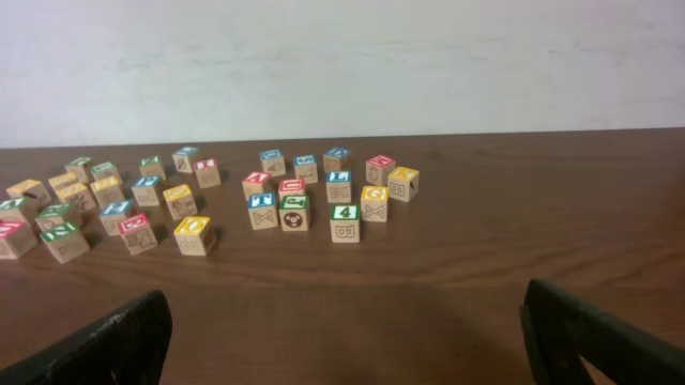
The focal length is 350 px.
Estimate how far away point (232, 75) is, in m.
0.580
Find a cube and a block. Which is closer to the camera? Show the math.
Cube: at (402, 178), depth ≈ 42.6 cm
Block: at (194, 233), depth ≈ 35.6 cm
Compare the depths: 35.6 < 42.6
Answer: block
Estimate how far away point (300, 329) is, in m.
0.286
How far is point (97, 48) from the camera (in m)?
0.571
